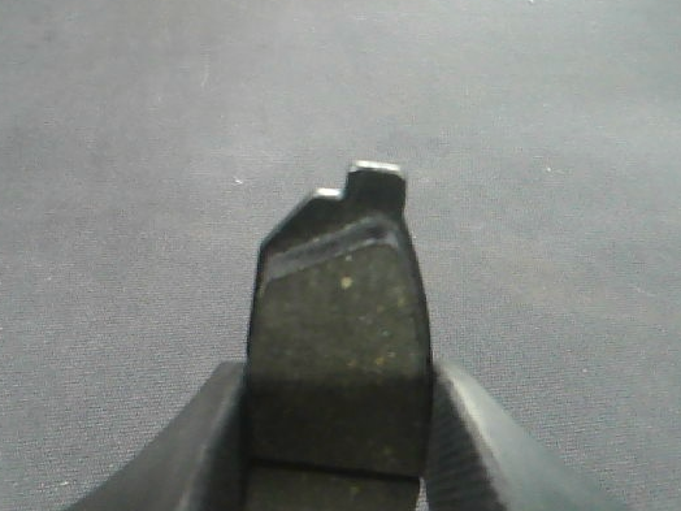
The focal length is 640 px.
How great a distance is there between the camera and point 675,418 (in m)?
0.40

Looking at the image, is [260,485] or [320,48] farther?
[320,48]

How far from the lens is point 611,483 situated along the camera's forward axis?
36.1cm

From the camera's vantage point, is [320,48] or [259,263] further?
[320,48]

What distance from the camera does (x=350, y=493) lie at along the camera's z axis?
0.393 ft

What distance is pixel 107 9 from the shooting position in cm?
72.1

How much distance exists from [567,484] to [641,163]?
594mm

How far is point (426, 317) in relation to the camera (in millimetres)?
117

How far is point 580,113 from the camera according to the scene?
664mm

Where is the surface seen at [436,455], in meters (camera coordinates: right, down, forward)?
(0.017, 0.035, 0.113)

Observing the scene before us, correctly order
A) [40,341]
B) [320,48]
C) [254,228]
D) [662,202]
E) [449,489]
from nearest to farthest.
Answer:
[449,489]
[40,341]
[254,228]
[662,202]
[320,48]

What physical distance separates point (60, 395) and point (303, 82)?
1.318 feet

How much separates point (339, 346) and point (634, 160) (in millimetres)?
577

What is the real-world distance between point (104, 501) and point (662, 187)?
0.60 meters

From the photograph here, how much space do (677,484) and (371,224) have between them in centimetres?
33.8

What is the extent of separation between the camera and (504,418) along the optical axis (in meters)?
0.10

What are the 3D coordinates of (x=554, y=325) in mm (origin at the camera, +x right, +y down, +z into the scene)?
(146, 48, 441)

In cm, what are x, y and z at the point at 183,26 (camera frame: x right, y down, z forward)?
(-17.4, -25.4, 71.2)

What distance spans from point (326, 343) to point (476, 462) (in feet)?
0.12

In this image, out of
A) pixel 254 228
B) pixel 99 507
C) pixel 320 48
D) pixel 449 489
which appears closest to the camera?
pixel 99 507

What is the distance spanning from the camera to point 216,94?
614 mm

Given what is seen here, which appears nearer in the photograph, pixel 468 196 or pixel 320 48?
pixel 468 196

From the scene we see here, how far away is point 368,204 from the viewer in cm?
11.7
